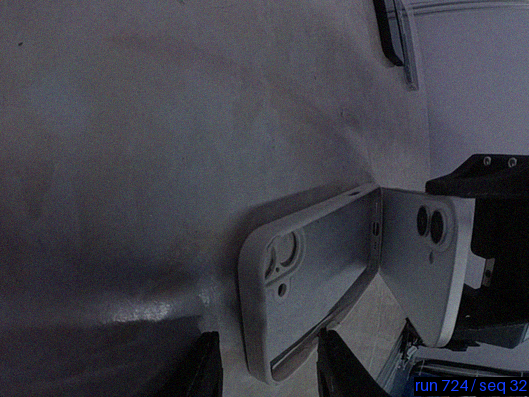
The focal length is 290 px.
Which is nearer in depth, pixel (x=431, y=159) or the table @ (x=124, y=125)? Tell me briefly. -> The table @ (x=124, y=125), I think.
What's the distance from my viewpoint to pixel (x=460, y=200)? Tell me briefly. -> About 10.1 centimetres from the camera.
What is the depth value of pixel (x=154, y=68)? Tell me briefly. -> 7.5 centimetres from the camera.
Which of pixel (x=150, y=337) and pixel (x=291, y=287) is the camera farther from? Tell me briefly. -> Pixel (x=291, y=287) is the farther one.
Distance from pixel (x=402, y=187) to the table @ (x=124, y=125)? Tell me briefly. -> I get 33.9 centimetres.
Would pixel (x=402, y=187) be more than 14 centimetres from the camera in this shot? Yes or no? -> Yes
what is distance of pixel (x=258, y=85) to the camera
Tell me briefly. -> 11.2 centimetres from the camera.
